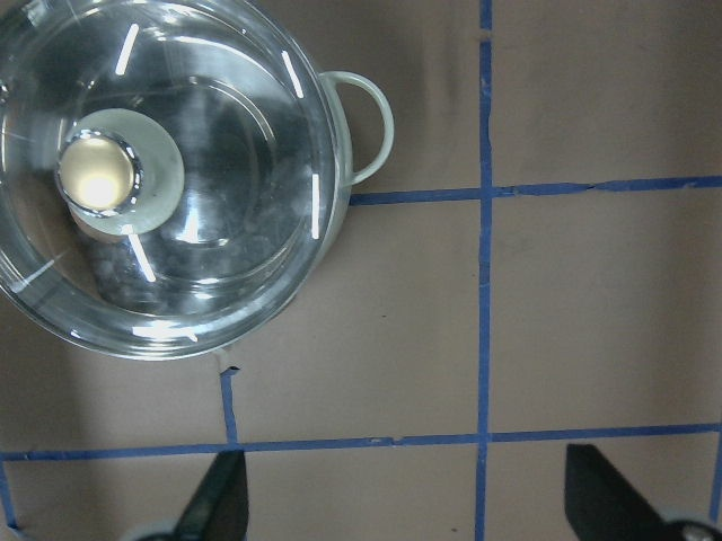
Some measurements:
**Question:** What's the straight distance from point [381, 237] over to the lid at pixel [169, 179]?
**Answer:** ~22.0cm

**Question:** Pick the farther one: point [381, 237] or the lid at pixel [169, 179].
**Answer:** point [381, 237]

**Question:** At what distance from the camera does point [670, 171] appear?
**Answer:** ~45.2cm

**Question:** Can you measure point [635, 178] to point [141, 346]?
**Answer:** ~42.0cm

